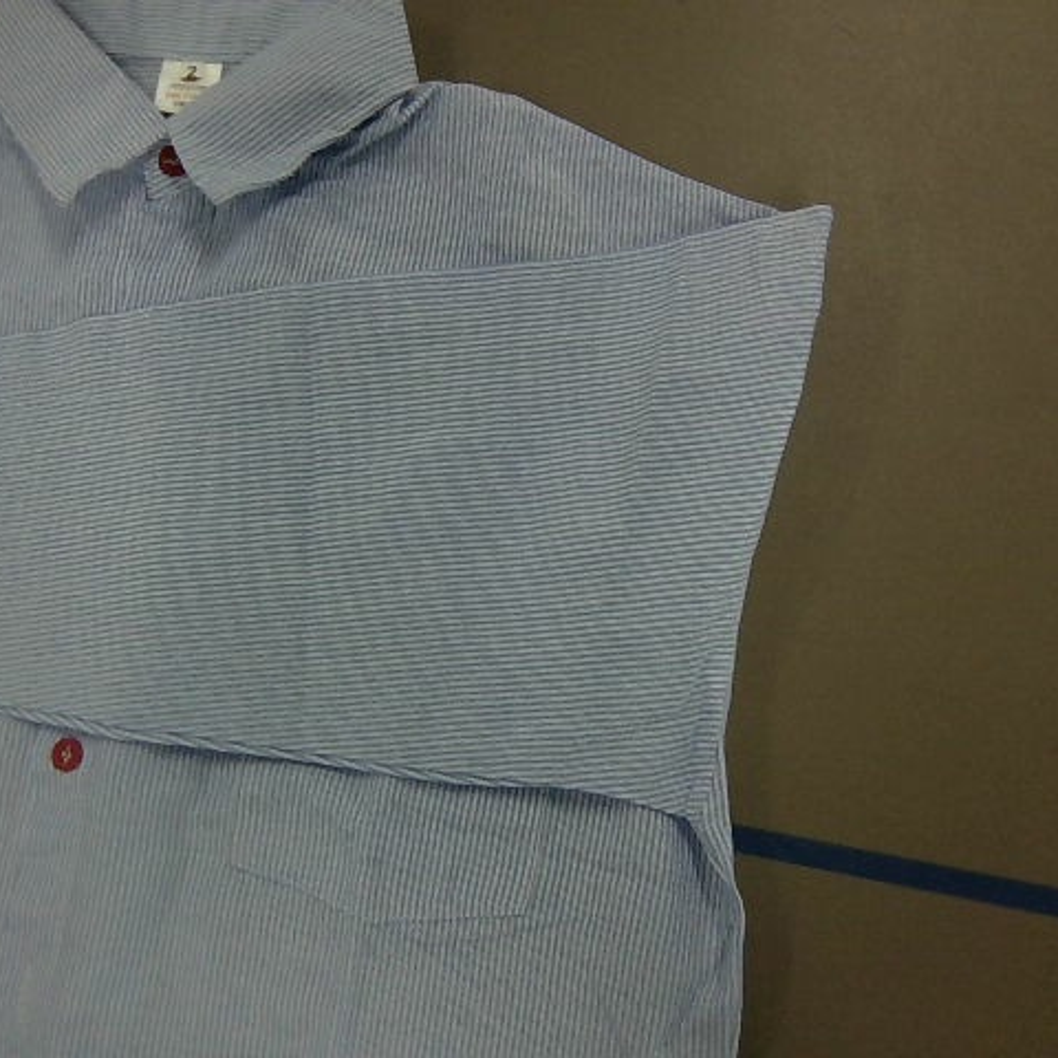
Which appears later when sweeping across the photo from left to right, the red button at (69, 750) or the chest pocket at (378, 847)?
the chest pocket
Shove the chest pocket at (378, 847) away from the red button at (69, 750): does it go left or right in this picture?
right
